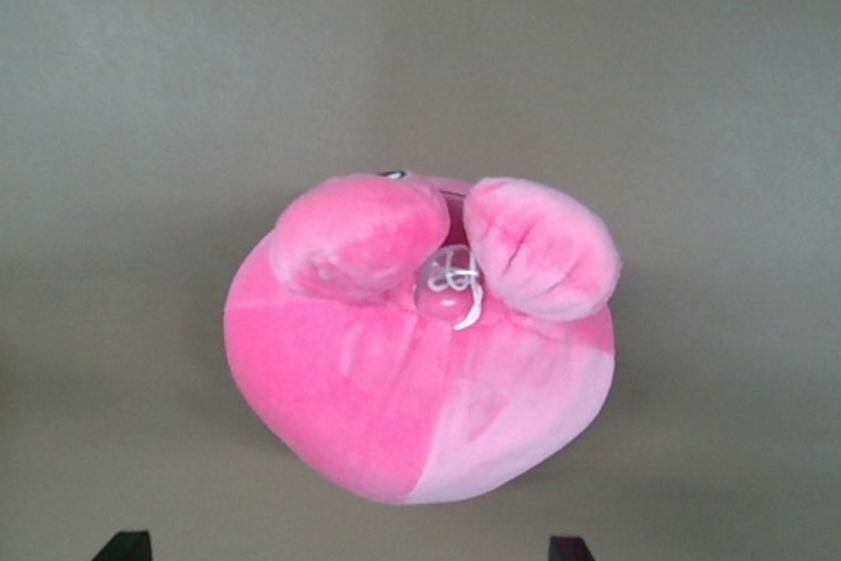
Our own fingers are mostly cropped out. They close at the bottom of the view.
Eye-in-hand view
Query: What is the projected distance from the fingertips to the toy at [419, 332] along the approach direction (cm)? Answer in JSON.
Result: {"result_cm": 8.1}
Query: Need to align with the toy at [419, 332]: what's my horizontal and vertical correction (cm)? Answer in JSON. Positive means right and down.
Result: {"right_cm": 1.8, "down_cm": -4.2}
